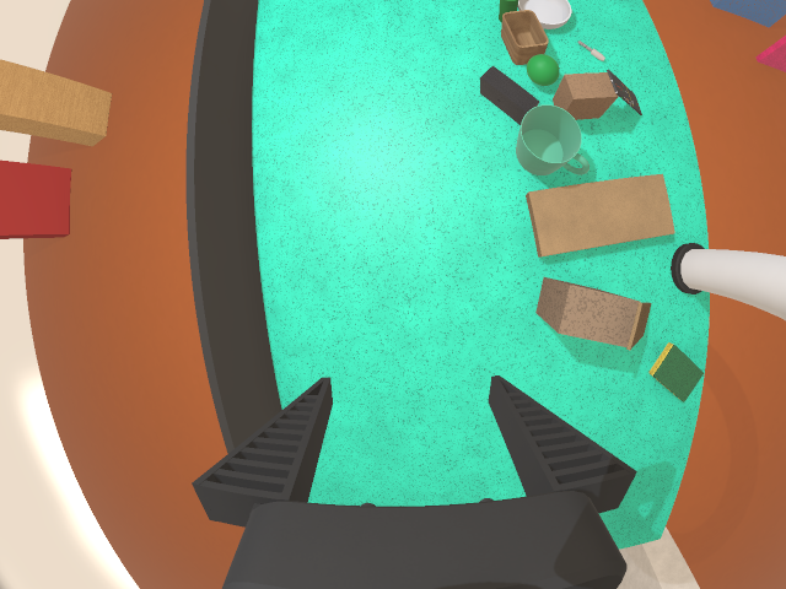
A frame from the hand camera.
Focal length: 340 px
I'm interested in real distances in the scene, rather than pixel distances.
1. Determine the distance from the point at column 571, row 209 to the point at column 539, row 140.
0.13 meters
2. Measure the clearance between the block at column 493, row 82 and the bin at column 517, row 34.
0.06 meters
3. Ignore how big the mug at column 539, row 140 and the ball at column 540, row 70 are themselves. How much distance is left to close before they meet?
0.08 meters
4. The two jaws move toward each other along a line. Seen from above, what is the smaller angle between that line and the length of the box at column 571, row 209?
11 deg
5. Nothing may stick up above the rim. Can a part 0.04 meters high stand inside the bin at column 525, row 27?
yes
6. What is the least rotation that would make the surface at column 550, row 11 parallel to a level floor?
1 deg
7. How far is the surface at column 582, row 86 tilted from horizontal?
0 deg
